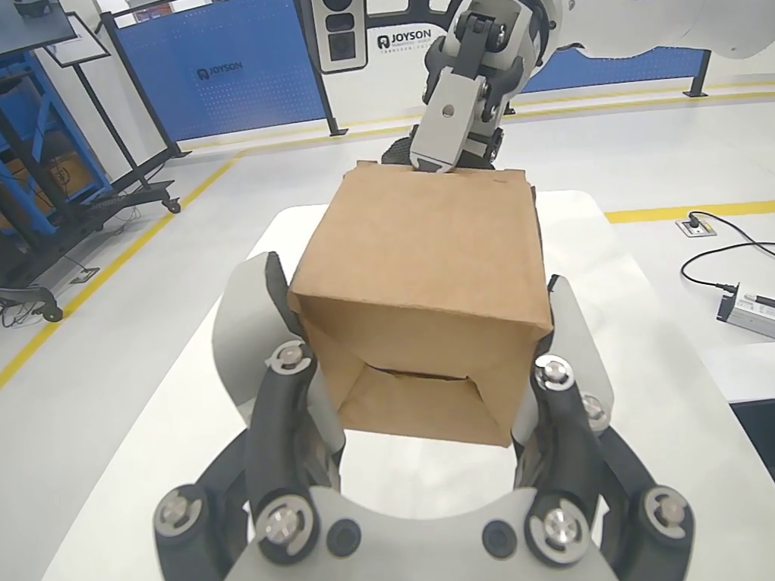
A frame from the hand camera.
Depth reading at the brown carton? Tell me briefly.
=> Around 12.2 centimeters.
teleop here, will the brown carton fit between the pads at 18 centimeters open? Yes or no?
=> yes
